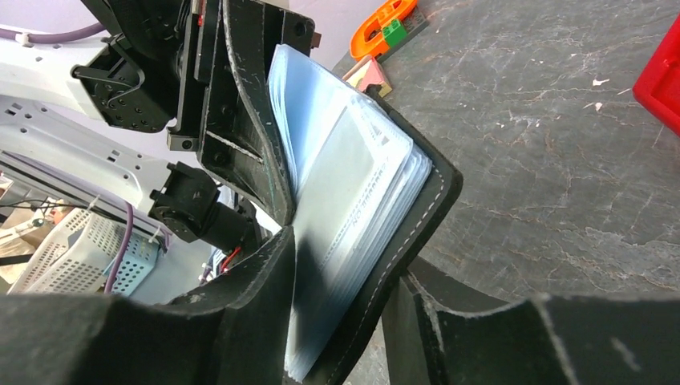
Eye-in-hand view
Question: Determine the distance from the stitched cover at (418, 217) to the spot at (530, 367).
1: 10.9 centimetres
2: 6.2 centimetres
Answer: 2

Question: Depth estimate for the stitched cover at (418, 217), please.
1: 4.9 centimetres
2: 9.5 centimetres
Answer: 2

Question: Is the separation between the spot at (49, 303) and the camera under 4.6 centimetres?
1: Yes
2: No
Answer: 1

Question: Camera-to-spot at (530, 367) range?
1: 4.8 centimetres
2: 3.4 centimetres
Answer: 2

